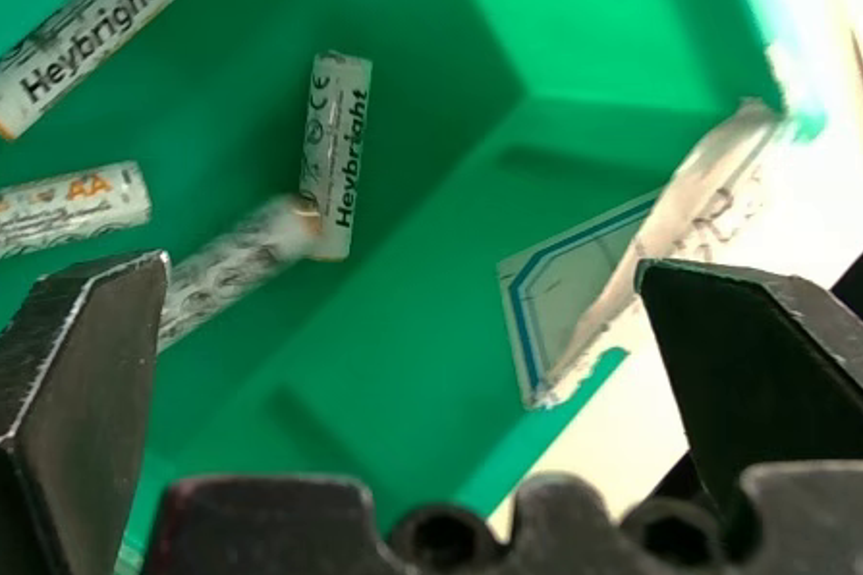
Measure the width of the batteries from the image. Use m. Leave out the unit.
Answer:
0.015
how big is the batteries lengthwise
Use m. Leave out the unit.
Answer:
0.056
Please report the distance between the lens and the green bin. Use m. Leave out the unit.
Answer:
0.216
